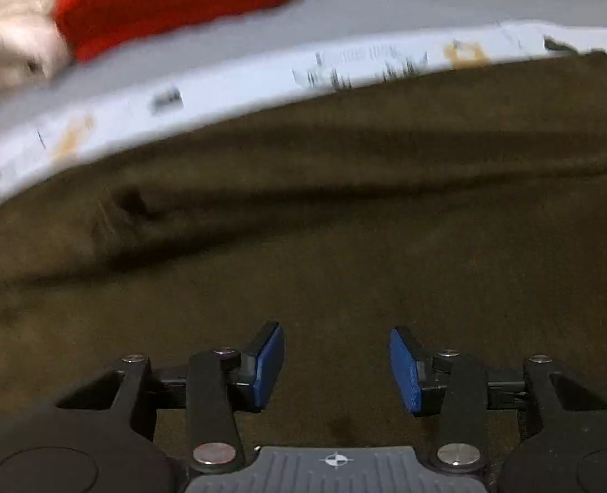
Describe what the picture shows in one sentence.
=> An open gripper with blue pads is in front of a wrinkled dark brown cloth, with a white printed surface and red and cream items behind it.
what depth is the point at x=34, y=144 at
Give it in centimetres. Roughly is fine.
=> 63 cm or so.
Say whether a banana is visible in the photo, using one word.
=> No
Determine whether the point at x=233, y=267 or the point at x=326, y=149 is closer to the camera.
=> The point at x=233, y=267 is closest.
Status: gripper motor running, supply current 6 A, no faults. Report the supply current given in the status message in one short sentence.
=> The supply current is 6 A.
how much behind the spot @ x=342, y=225 is the point at x=176, y=43
Give it in centimetres. Roughly is fine.
=> Depth difference is 49 cm.
how much farther is the point at x=26, y=114 compared to the point at x=198, y=241
Give it in centimetres. Roughly is fine.
=> My estimate is 44 cm.
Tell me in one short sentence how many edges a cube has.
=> A cube has twelve edges.
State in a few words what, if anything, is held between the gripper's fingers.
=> Nothing; it's empty.
